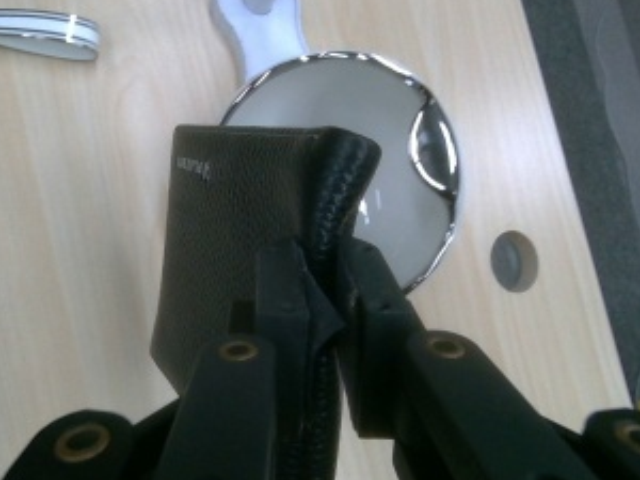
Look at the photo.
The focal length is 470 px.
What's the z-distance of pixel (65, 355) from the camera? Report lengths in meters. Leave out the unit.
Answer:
0.247
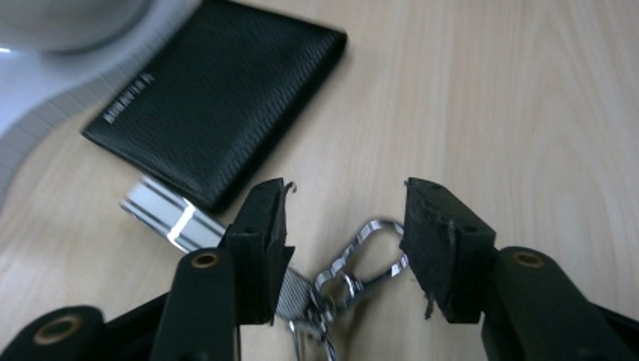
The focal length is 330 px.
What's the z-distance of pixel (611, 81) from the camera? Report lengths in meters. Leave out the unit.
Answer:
0.152
